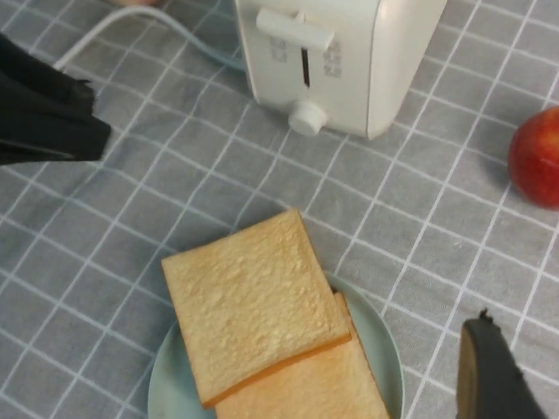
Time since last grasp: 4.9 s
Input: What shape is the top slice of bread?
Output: The top slice of bread is roughly square.
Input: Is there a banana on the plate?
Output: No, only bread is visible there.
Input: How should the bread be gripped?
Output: Gently, to avoid squashing it.
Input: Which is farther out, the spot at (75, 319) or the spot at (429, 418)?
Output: The spot at (75, 319) is further.
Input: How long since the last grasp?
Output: 4.9 seconds
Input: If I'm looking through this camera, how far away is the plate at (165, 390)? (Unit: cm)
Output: 45.0 centimeters from the camera.
